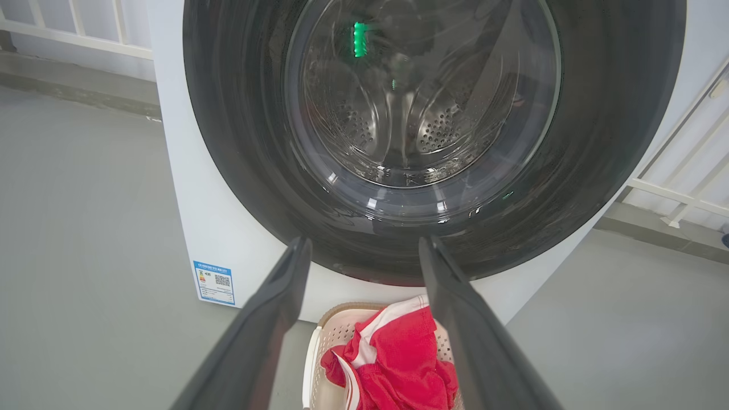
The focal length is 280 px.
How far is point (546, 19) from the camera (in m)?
0.253
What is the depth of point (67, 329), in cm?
47.5
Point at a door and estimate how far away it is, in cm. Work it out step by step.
Position in the image: (597, 143)
Opposite edges: (205, 142), (648, 142)
Span in pixels = 648 − 205 = 443 px
Actual span ≈ 49.4 cm
Depth = focal length × actual span / span in pixels = 280 × 49.4 / 443 = 31.2 cm
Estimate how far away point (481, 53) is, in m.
0.309
